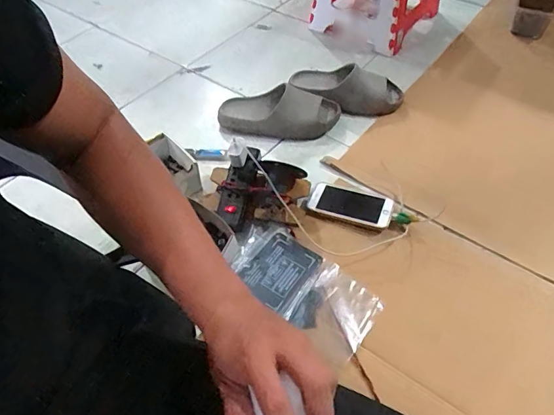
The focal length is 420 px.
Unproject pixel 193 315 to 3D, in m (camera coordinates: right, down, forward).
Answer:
(-0.073, 0.095, 0.373)

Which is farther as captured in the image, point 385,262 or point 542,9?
point 542,9

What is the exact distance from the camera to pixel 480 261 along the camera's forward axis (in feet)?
2.462

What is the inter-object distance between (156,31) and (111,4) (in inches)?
9.07

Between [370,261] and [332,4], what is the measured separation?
0.749 m

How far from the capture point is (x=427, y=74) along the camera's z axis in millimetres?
1073

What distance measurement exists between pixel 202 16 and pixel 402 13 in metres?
0.700

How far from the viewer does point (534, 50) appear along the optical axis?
1.099 metres

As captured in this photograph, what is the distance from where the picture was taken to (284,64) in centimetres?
125.1

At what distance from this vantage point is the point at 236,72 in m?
1.336

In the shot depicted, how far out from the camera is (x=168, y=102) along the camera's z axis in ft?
3.881

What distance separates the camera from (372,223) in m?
0.783

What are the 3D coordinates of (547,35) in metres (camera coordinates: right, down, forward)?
(0.752, -0.480, 1.176)

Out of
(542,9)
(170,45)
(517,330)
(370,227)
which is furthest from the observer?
(170,45)

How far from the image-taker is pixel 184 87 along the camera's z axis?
3.771 ft

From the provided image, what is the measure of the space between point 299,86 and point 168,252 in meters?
0.718

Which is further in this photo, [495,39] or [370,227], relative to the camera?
[495,39]

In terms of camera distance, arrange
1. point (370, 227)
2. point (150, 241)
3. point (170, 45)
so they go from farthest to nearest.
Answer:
point (170, 45) → point (370, 227) → point (150, 241)

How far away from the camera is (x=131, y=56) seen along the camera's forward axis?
118.5cm

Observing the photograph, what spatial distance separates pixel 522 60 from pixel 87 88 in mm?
1147

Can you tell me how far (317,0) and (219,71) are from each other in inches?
14.74

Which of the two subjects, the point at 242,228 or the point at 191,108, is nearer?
the point at 242,228

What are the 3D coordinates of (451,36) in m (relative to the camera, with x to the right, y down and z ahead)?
(0.481, -0.473, 1.167)
